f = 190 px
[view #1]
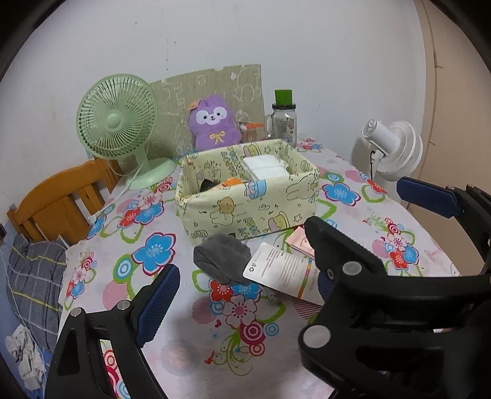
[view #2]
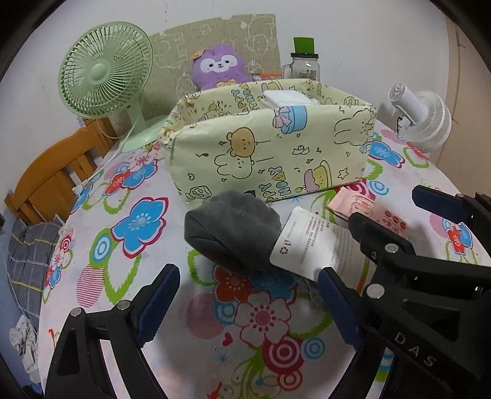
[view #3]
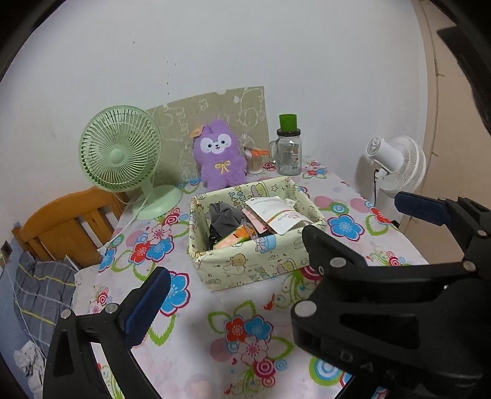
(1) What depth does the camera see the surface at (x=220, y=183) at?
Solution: ~0.529 metres.
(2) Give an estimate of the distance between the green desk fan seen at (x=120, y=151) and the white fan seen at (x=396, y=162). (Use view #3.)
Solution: ~0.920 metres.
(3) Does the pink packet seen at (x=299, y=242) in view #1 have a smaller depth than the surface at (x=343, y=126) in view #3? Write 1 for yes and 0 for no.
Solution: 1
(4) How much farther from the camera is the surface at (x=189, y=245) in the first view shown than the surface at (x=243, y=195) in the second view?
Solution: 0.149 metres.
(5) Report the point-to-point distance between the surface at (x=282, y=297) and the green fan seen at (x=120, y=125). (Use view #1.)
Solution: ~0.460 metres.
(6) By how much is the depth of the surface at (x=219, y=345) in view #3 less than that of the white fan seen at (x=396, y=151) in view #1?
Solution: 0.344 metres.
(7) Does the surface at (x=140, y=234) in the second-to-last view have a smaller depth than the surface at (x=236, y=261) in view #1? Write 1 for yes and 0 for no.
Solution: 1
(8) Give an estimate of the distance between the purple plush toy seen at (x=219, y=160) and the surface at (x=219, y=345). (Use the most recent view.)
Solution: ~0.449 metres.
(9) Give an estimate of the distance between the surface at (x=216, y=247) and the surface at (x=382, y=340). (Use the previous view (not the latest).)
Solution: ~0.110 metres.
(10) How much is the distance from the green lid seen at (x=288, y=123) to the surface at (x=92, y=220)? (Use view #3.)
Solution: ~0.814 metres.
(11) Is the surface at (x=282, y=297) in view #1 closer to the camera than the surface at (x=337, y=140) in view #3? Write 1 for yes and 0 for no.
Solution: 1
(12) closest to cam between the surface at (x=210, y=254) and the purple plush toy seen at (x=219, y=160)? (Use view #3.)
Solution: The surface at (x=210, y=254).
